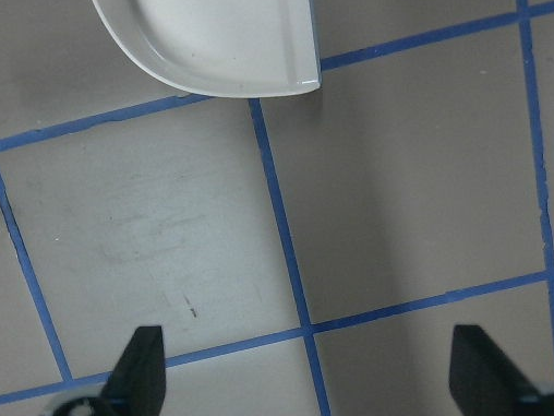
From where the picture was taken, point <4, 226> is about 45.5 centimetres away.
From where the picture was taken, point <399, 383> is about 48.2 centimetres away.
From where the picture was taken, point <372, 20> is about 44.6 centimetres away.
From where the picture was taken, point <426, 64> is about 45.2 centimetres away.
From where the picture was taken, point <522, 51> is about 45.2 centimetres away.
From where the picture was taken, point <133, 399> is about 10.8 centimetres away.
